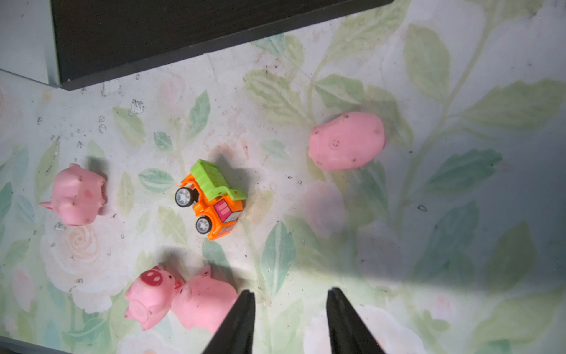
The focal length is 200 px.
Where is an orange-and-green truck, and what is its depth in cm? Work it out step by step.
Pixel: (205, 191)
Edge pixels: (185, 177), (234, 225)
Span in pixels = √((234 - 185)² + (225 - 177)²) = 69 px
Physical span ≈ 4.7 cm
Depth = focal length · physical span / span in pixels = 200 · 4.7 / 69 = 13.6 cm
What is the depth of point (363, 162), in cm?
11.6
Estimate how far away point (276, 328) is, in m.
0.15
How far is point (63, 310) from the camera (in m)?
0.20
